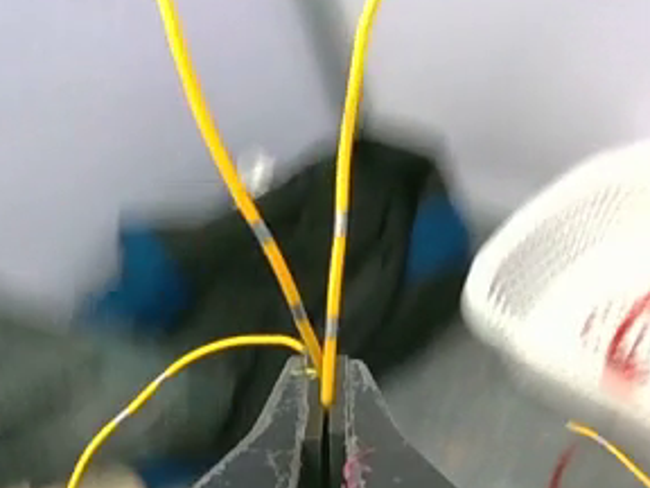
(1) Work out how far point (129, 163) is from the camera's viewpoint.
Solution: That's 81.2 cm.
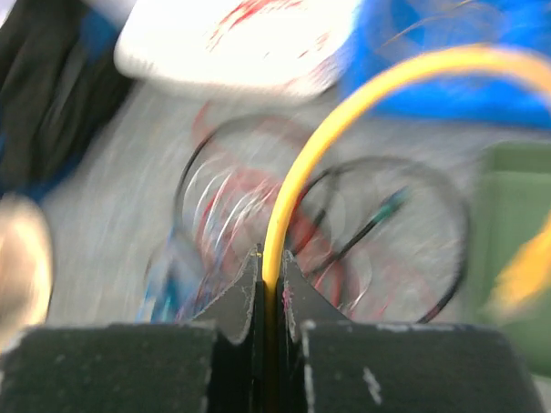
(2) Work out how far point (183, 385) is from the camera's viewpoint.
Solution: That's 3.0 cm.
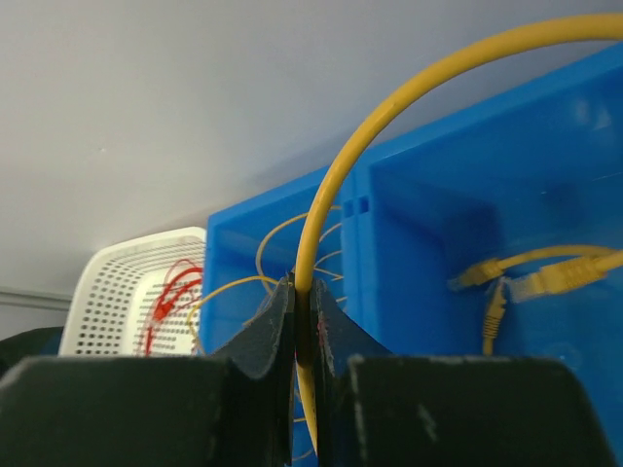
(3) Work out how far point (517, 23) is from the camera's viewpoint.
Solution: That's 20.2 cm.
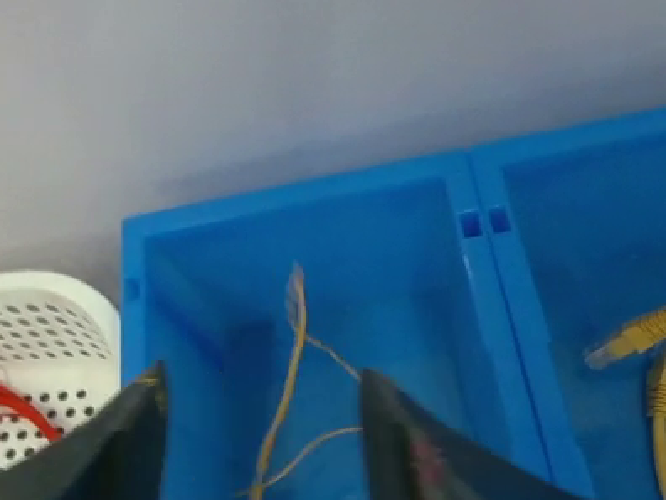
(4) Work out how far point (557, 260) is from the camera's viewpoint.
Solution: That's 34.9 cm.
